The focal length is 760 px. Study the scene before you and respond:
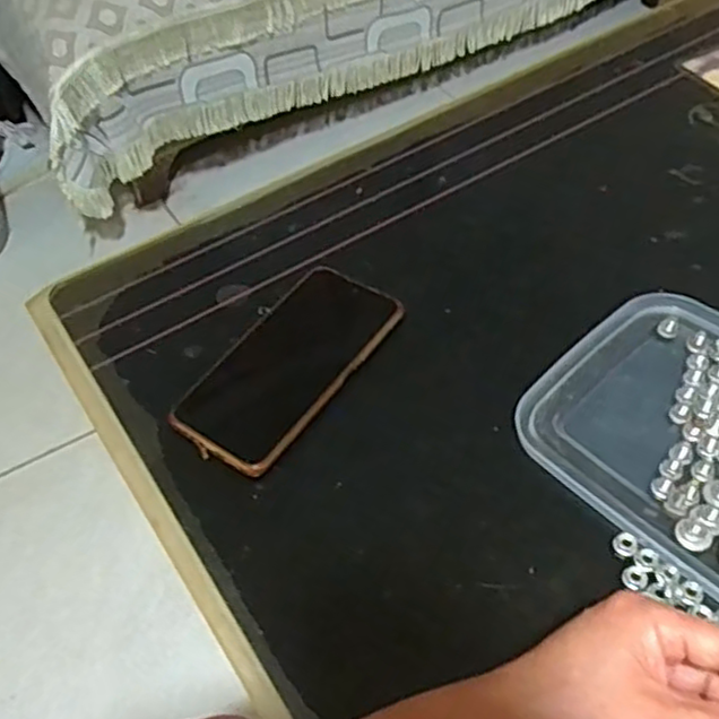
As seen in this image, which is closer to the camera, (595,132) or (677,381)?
(677,381)

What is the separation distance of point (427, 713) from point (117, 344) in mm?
320

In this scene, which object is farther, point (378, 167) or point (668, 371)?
point (378, 167)

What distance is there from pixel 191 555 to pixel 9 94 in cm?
104.2

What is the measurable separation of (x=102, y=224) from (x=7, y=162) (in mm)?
197

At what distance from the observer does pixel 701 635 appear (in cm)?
30.9

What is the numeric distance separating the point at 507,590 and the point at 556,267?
0.786 ft

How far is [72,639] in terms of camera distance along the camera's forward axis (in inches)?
30.96

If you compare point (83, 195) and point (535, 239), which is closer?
point (535, 239)

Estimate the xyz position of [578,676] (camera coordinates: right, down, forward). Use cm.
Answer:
(8.6, 12.5, 30.3)

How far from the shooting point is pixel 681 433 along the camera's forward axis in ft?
1.483

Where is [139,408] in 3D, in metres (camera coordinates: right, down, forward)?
(-0.141, 0.031, 0.473)

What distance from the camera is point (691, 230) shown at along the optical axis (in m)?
0.559

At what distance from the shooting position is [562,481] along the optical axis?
0.435 meters

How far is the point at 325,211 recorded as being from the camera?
23.19 inches

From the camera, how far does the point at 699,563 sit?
0.400 m

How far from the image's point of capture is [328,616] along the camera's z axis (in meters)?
0.396

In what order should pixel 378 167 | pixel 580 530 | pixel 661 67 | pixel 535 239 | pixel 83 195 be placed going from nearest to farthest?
pixel 580 530 < pixel 535 239 < pixel 378 167 < pixel 661 67 < pixel 83 195

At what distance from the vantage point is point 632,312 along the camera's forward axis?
0.503 metres

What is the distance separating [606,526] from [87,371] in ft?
1.092

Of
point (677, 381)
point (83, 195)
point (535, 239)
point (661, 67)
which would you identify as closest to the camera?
point (677, 381)

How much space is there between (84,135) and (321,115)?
1.548 ft

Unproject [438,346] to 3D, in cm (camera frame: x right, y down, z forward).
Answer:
(5.1, -0.8, 50.0)
